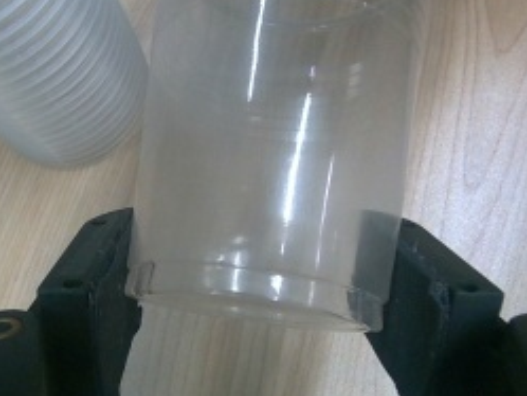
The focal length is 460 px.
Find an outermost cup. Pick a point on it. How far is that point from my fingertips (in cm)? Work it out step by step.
Where the fingertips would meet: pixel (244, 261), depth ≈ 11.4 cm
Outermost cup: pixel (278, 115), depth ≈ 7.8 cm
Forward = object depth - fingertip depth = 7.8 - 11.4 = -3.6 cm
Right of the fingertips ≈ 0.3 cm
Down from the fingertips ≈ -2.7 cm
Straight-line distance = sqrt(forward^2 + right^2 + down^2) = sqrt((-3.6)^2 + 0.3^2 + (-2.7)^2) = 4.5 cm
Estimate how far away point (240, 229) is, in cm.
7.8
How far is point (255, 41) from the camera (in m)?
0.078
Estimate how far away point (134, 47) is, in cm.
17.5
